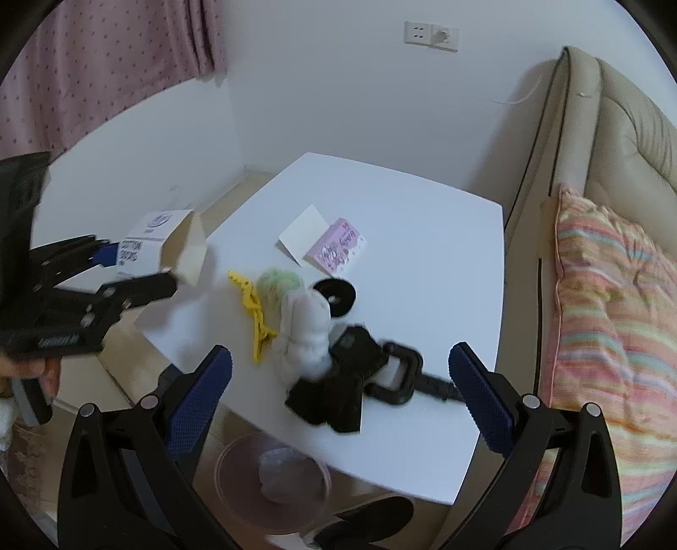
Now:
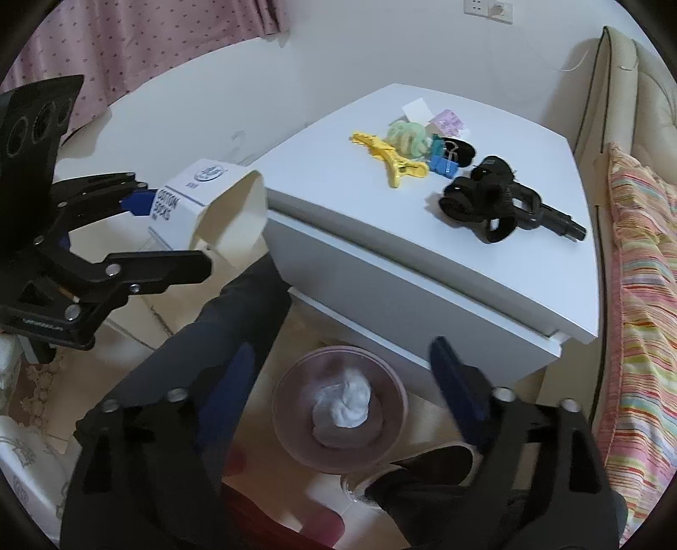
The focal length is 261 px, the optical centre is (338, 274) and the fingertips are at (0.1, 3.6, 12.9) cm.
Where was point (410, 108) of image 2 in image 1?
[293, 230]
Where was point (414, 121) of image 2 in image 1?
[292, 255]
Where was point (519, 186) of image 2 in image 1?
[398, 347]
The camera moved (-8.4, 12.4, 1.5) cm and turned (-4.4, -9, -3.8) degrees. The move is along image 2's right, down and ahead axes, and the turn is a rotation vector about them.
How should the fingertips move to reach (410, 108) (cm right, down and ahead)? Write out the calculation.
Same point in image 1: (293, 230)
Lens distortion: too large to triangulate
Estimated depth ≈ 24.5 cm
Right of the camera ≈ 8.2 cm
Down from the camera ≈ -18.8 cm
From the fingertips = (right, down, depth) - fingertips = (8.2, -18.8, 24.5) - (0.1, 3.6, 12.9) = (8.1, -22.4, 11.6) cm
If I closed now, would that point be between the fingertips? no
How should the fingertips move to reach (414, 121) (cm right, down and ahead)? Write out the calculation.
Same point in image 1: (292, 255)
Lens distortion: too large to triangulate
Estimated depth ≈ 25.0 cm
Right of the camera ≈ 8.6 cm
Down from the camera ≈ -17.3 cm
From the fingertips = (right, down, depth) - fingertips = (8.6, -17.3, 25.0) - (0.1, 3.6, 12.9) = (8.5, -20.9, 12.1) cm
If I closed now, would that point be between the fingertips? no
